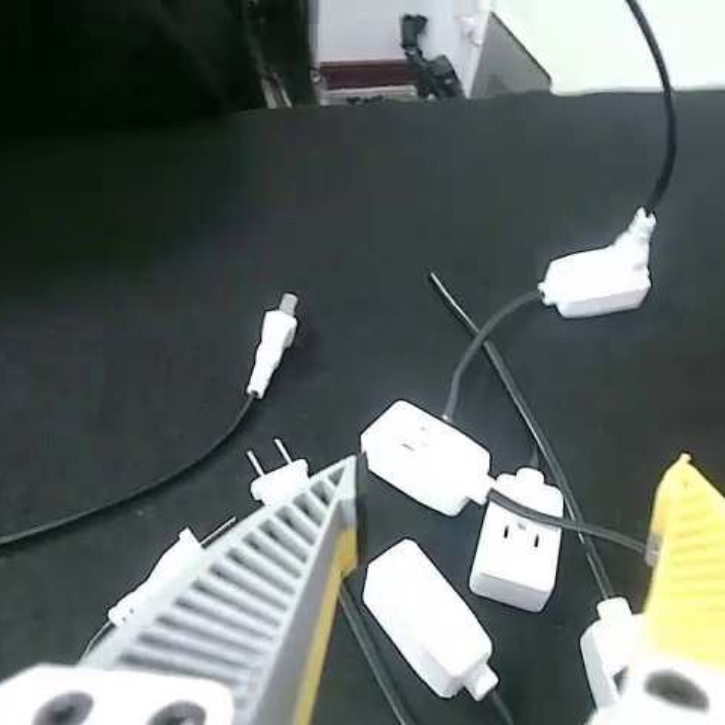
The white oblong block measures 29 millimetres across.
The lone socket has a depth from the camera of 352 millimetres.
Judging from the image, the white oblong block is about 56 millimetres long.
